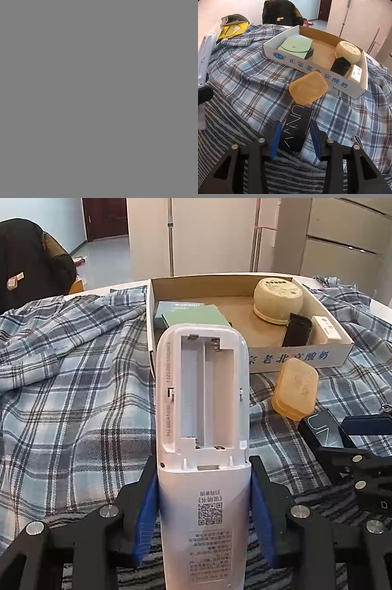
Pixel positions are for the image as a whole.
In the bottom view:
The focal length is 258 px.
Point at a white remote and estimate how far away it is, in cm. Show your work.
Pixel: (202, 432)
Edges: (156, 469), (251, 467)
Size in pixels = √((251 − 156)² + (469 − 467)²) = 95 px
Real size ≈ 3.9 cm
Distance = focal length × real size / size in pixels = 258 × 3.9 / 95 = 10.6 cm
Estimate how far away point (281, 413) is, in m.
0.236
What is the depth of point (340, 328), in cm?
29.4
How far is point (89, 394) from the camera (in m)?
0.257
